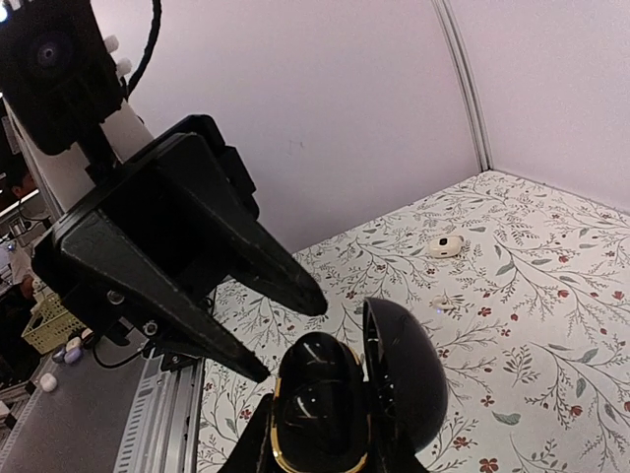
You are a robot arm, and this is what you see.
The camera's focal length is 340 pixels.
> distance camera the spot at 481,456
Reply in plain English.
The camera is 215 millimetres from the spot at 481,456.
> Estimate the true distance between the spot at 517,360 and the spot at 436,298. Reply in plain English.
roughly 154 millimetres
> Estimate the camera's range to the spot at 86,314. Reply in plain English.
About 115 millimetres.
> Tell me the distance between the camera and the spot at 532,197. Reply in plain English.
Around 552 millimetres.
